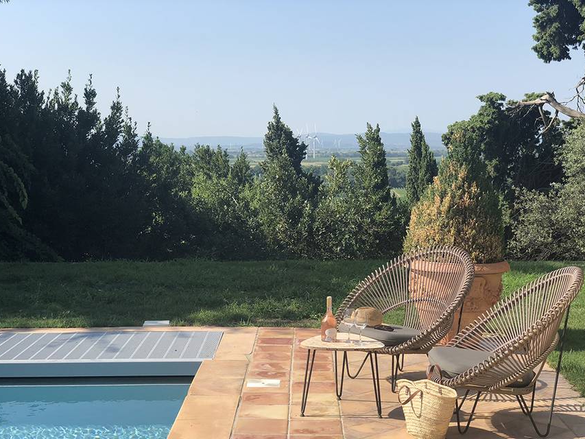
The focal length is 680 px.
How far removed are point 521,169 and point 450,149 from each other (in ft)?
52.0

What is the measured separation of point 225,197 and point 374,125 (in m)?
5.53

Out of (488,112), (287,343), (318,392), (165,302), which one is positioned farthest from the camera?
(488,112)

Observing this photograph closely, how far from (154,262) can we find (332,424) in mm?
6286

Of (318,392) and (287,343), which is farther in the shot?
(287,343)

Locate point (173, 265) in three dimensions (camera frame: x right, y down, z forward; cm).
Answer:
(-162, 63, 928)

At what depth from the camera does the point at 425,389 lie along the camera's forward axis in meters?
3.57

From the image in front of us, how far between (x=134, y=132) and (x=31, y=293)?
719 cm

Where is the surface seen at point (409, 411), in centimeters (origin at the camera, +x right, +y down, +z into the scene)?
(62, 101, 357)

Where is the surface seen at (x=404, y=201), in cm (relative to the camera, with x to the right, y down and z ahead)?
(329, -53, 1992)

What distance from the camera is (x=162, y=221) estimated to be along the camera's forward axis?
1389 cm

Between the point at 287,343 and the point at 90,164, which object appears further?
the point at 90,164

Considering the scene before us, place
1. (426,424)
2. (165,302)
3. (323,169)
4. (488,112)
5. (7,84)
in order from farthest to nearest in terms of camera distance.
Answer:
1. (323,169)
2. (488,112)
3. (7,84)
4. (165,302)
5. (426,424)

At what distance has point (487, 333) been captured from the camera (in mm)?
4768

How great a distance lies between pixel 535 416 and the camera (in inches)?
159

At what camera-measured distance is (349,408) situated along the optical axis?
13.5 ft

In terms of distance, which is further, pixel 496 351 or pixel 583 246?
pixel 583 246

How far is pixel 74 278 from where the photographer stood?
8.33m

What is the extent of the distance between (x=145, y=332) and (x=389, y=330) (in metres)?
2.56

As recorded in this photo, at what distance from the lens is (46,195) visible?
11768 mm

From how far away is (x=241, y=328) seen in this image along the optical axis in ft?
20.4

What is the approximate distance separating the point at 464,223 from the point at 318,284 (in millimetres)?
3018

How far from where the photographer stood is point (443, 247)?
5138mm
